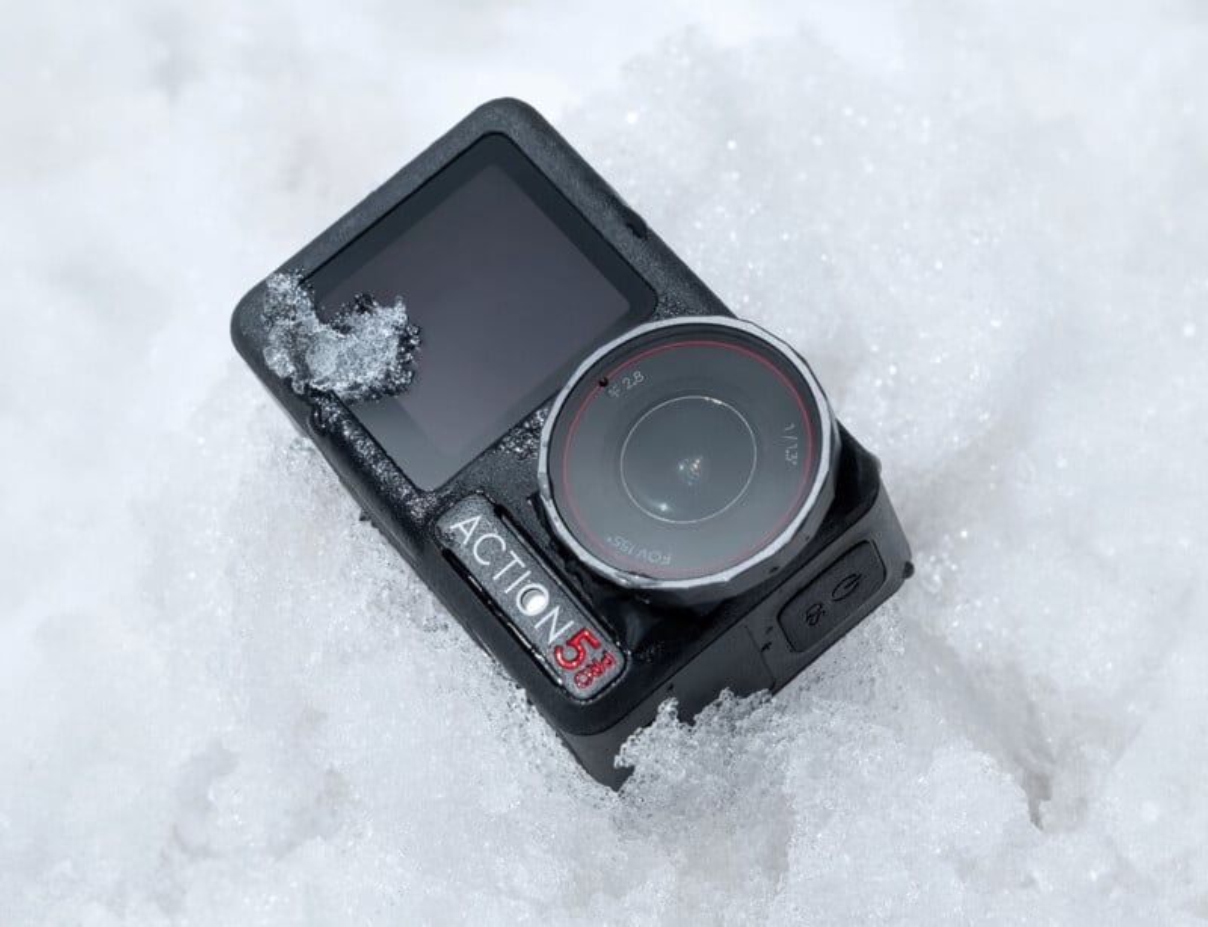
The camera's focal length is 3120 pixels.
* **length of the black action camera @ (588, 438):** 7.6 centimeters
* **width across the camera lens @ (687, 459):** 3.5 centimeters
* **the red ring on lens @ (728, 560) measured width:** 3.0 centimeters
* **measured depth of the black display screen:** 38.7 centimeters
